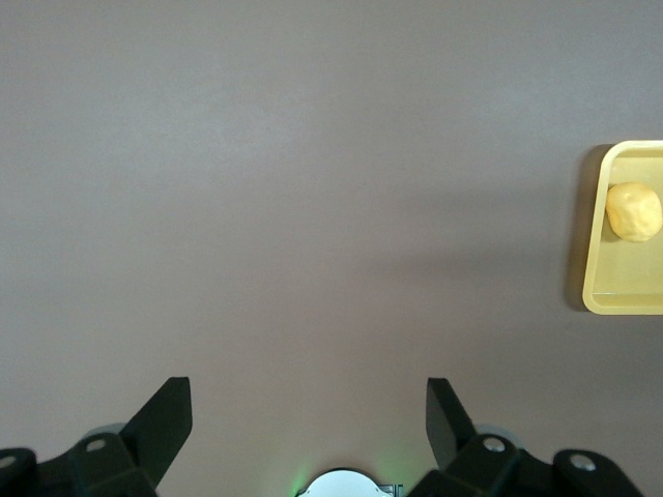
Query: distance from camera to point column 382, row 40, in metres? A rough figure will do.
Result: 0.57 m
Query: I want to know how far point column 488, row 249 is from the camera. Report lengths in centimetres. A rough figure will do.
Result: 63 cm
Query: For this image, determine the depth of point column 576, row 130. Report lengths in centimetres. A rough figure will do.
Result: 59 cm
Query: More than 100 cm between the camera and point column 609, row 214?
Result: no
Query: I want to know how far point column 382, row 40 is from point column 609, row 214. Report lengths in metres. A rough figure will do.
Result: 0.43 m
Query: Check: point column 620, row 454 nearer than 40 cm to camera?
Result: no
